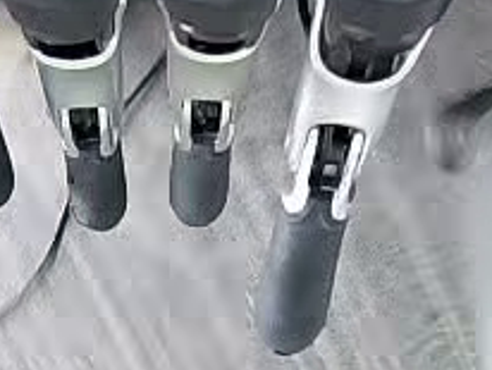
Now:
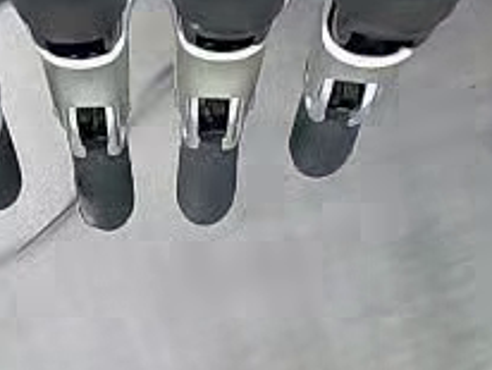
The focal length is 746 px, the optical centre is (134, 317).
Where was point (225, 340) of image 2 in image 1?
[216, 365]
